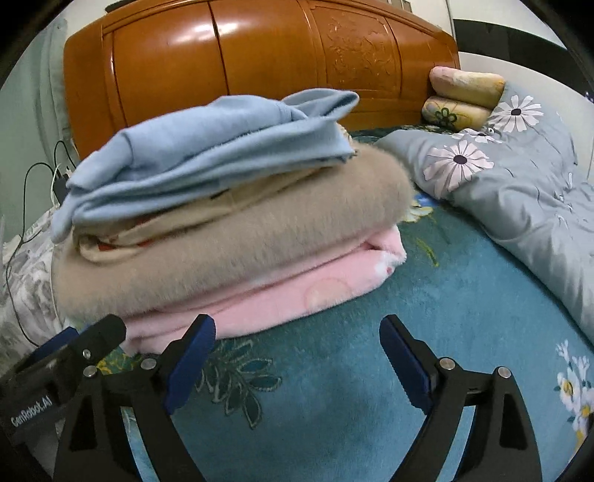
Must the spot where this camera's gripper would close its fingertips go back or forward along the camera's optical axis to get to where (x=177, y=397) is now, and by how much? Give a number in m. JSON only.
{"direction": "back", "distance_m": 0.069}

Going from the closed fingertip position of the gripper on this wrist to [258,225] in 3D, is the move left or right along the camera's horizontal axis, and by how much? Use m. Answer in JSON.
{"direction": "left", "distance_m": 0.025}

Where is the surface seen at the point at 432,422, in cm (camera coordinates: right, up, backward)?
(3.7, -4.6, -4.0)

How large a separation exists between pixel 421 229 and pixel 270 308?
21.9 centimetres

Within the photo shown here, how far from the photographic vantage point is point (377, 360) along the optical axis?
0.152 metres

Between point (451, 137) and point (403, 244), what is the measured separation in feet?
1.023

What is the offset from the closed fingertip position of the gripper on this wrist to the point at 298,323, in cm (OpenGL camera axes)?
(0.1, -2.2, -5.8)

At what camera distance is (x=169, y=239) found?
128 millimetres

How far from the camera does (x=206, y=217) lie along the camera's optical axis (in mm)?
132

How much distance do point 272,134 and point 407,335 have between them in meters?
0.117

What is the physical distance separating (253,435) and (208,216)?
15.0 cm

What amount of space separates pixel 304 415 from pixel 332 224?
0.445 feet

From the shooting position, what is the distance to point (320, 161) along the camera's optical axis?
13.1cm

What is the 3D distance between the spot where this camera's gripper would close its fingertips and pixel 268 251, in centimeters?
4.7

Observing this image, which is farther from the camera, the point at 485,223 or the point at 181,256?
the point at 485,223

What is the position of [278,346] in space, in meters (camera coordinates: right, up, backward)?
(-0.014, -0.074, -0.171)

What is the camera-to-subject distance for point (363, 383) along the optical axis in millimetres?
140

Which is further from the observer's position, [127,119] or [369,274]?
[127,119]

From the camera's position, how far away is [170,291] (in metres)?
0.134

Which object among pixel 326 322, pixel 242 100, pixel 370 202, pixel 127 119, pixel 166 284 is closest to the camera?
pixel 242 100

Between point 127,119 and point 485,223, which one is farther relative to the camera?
point 127,119

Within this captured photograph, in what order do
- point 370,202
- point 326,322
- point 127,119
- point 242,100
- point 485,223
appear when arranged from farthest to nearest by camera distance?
point 127,119 > point 485,223 > point 326,322 > point 370,202 > point 242,100

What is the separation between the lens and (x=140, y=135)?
88 mm

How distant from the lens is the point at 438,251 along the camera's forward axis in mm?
231

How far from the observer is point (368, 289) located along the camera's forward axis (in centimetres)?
19.5

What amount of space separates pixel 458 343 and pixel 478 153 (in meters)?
0.343

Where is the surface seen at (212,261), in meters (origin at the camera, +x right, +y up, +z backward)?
(-0.053, -0.005, -0.138)
